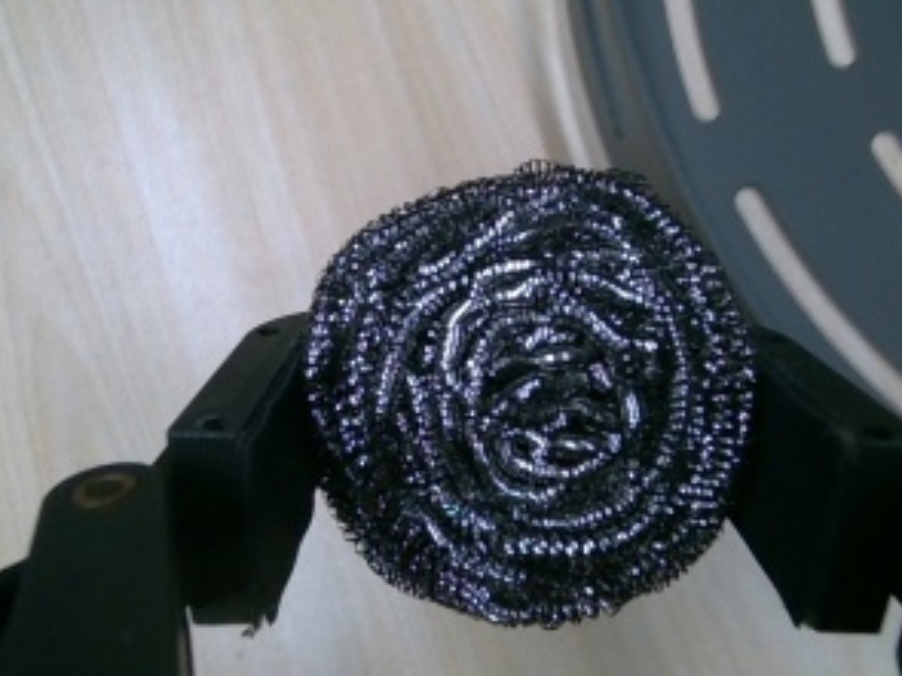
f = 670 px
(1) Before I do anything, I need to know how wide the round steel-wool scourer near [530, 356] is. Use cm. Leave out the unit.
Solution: 4.6
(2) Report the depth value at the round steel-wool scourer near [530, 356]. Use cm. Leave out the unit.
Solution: 6.3
